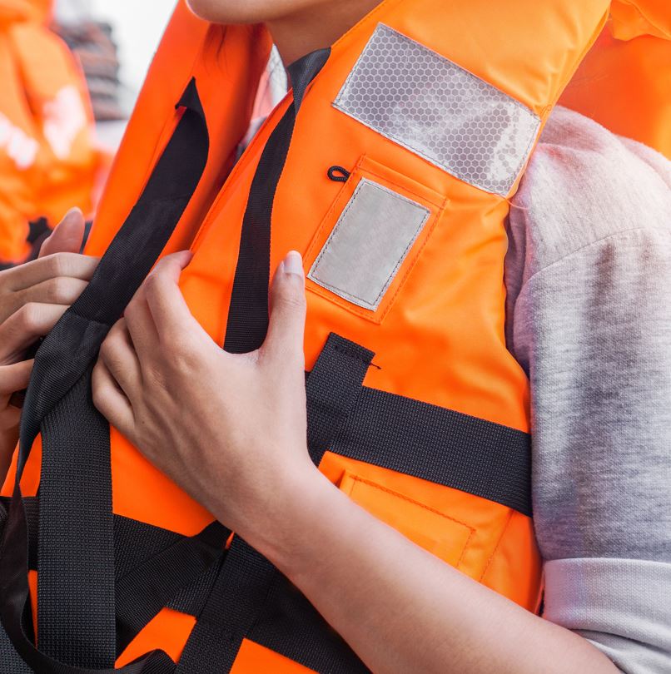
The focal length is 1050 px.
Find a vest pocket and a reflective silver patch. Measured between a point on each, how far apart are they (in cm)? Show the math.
Vest pocket: at (370, 239), depth ≈ 54.1 cm
Reflective silver patch: at (439, 111), depth ≈ 54.6 cm
Difference across the image ≈ 7.6 cm
Depth difference = 54.6 − 54.1 = 0.5 cm
Straight-line distance = √(difference across the image² + depth difference²) = √(7.6² + 0.5²) = 7.6 cm
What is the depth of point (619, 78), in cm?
63.8
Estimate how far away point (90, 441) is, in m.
0.551
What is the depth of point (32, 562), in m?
0.542
